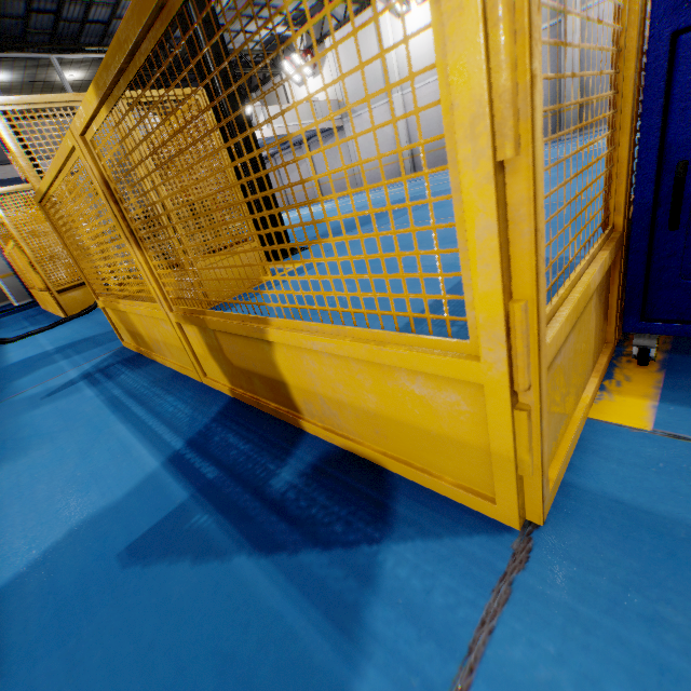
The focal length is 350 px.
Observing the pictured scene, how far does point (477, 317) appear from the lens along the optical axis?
2.28 feet

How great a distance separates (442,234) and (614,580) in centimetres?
415

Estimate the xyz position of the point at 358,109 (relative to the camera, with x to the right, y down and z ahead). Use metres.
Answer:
(0.78, -13.72, 20.09)

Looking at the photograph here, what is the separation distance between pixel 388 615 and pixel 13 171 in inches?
655

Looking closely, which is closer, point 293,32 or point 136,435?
point 293,32

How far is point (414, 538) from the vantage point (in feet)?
3.22

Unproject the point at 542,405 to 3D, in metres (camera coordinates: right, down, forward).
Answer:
(0.44, 0.13, 0.76)

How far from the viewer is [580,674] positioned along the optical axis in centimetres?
66

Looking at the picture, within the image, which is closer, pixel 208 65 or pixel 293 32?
pixel 293 32

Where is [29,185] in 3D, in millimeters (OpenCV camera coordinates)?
(-5363, -2723, 5867)

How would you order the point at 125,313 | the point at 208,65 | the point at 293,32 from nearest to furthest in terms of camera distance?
the point at 293,32, the point at 125,313, the point at 208,65

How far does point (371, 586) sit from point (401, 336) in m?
0.65

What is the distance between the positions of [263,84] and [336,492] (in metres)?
29.7

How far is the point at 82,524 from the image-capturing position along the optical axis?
1.39 metres

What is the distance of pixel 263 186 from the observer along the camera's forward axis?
572 centimetres

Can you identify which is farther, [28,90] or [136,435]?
[28,90]

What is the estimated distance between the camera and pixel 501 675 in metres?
0.69

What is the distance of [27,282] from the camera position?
8875 mm

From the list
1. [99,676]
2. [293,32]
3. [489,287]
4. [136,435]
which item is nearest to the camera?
[489,287]

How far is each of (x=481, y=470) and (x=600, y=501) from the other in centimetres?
33

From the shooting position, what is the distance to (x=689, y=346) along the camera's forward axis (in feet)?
4.54

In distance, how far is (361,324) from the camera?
8.13ft

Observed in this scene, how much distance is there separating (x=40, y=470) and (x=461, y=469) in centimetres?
217
